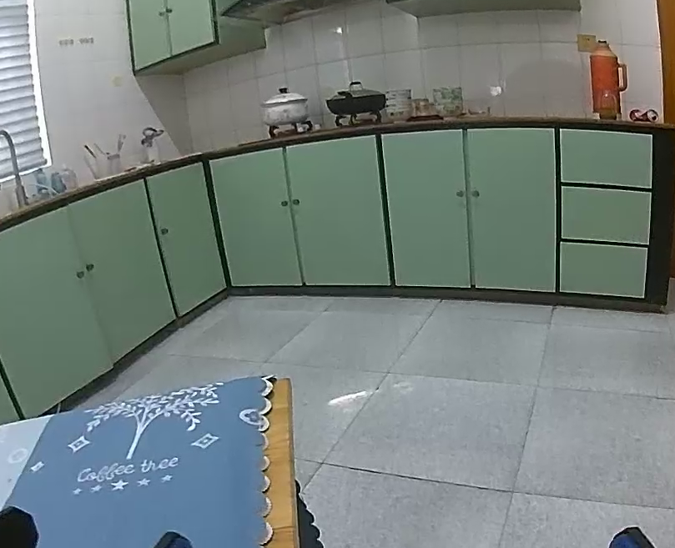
sensor-to-point at (432, 258) distance (feet): 7.2
measured depth of the point at (581, 185) (feet): 5.9
camera depth of the point at (476, 83) (feet): 7.8
the point at (470, 314) depth (feet): 6.6
range to the point at (60, 221) (feet): 5.8
the point at (576, 146) camera distance (feet): 5.8
